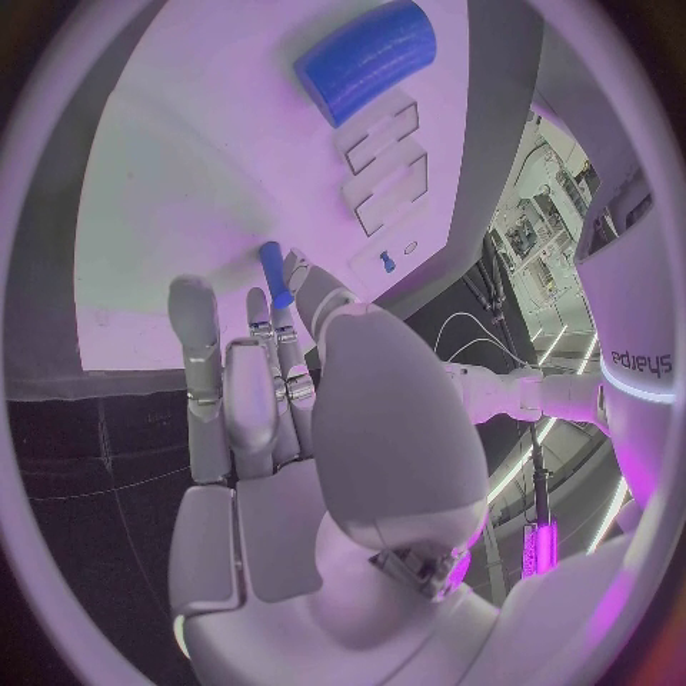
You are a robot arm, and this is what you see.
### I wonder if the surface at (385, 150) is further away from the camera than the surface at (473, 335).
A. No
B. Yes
A.

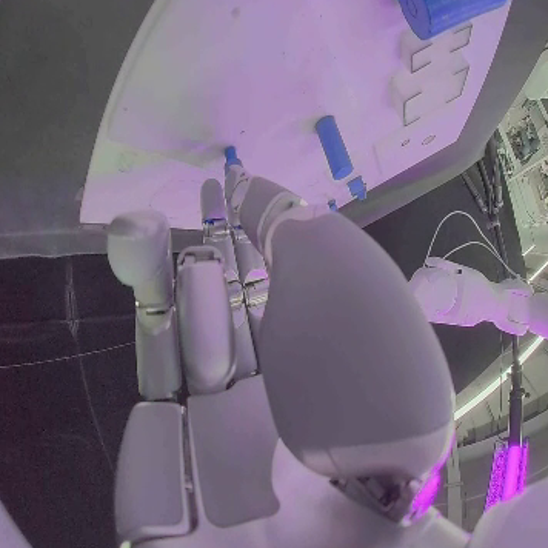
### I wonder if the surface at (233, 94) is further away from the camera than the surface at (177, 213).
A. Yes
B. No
B.

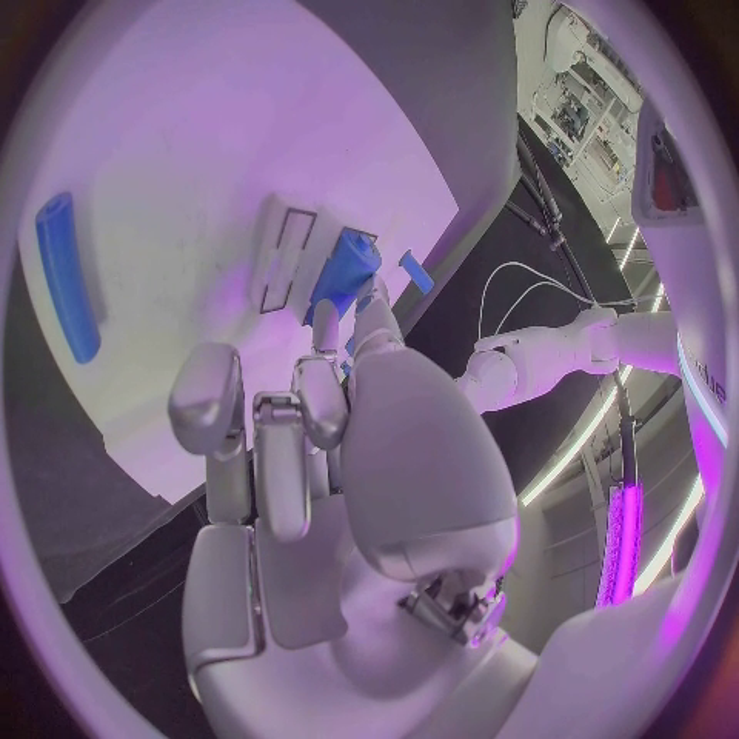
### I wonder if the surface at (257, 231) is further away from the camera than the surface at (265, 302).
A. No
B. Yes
A.

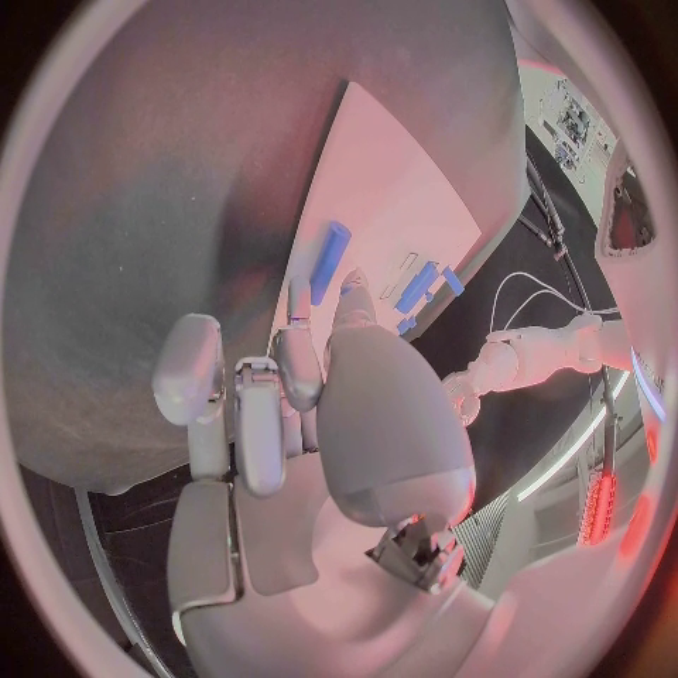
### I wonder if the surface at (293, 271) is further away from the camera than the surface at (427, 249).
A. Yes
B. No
B.

